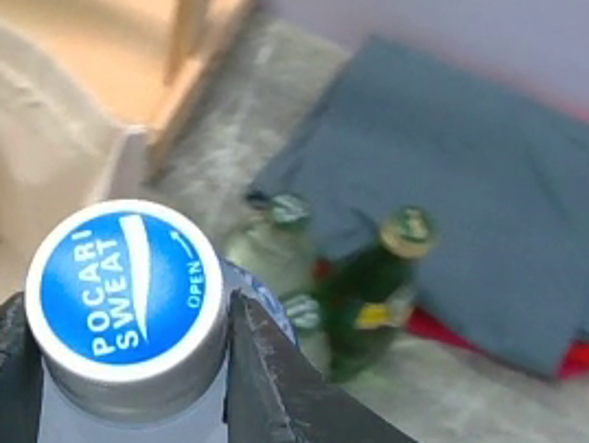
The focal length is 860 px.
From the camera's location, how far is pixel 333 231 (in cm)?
65.7

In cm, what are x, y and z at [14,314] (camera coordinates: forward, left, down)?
(12.6, 4.2, 1.4)

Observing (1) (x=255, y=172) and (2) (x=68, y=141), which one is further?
(1) (x=255, y=172)

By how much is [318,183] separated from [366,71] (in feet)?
0.42

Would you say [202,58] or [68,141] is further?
[202,58]

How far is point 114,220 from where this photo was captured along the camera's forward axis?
13.0 centimetres

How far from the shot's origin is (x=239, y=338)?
0.12 m

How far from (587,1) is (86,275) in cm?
64.6

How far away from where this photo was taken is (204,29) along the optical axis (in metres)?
0.71

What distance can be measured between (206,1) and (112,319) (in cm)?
57.7

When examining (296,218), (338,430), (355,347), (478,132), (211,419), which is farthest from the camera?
(478,132)

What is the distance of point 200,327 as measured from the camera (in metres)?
0.12

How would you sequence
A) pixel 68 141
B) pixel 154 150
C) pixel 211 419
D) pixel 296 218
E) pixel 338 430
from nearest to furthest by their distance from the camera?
pixel 338 430, pixel 211 419, pixel 68 141, pixel 296 218, pixel 154 150

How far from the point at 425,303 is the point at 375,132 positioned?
0.15m

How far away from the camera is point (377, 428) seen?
0.296ft

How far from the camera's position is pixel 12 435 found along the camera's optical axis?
0.11 m

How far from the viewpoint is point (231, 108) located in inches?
29.76

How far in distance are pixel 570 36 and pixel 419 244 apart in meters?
0.31

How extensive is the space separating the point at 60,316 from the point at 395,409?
55.2cm

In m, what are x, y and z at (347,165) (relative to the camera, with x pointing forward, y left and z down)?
(0.688, -0.039, -0.044)

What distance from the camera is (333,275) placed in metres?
0.57

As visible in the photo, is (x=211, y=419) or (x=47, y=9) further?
(x=47, y=9)

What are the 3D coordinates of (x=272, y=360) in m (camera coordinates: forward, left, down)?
(0.110, 0.003, 0.018)
